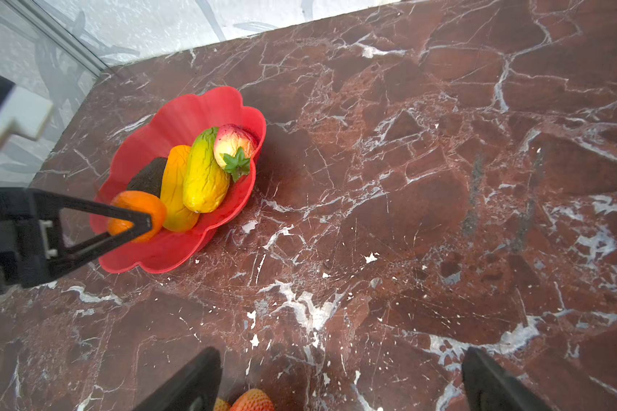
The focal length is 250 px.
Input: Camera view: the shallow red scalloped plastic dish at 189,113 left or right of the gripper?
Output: Left, no doubt.
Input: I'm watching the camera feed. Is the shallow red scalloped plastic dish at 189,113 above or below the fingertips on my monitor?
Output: In the image, the shallow red scalloped plastic dish at 189,113 is above the fingertips.
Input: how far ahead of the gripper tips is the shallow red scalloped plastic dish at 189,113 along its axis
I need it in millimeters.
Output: Estimated 321mm.
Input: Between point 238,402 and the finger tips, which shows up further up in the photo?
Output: In the photo, the finger tips appear further up.
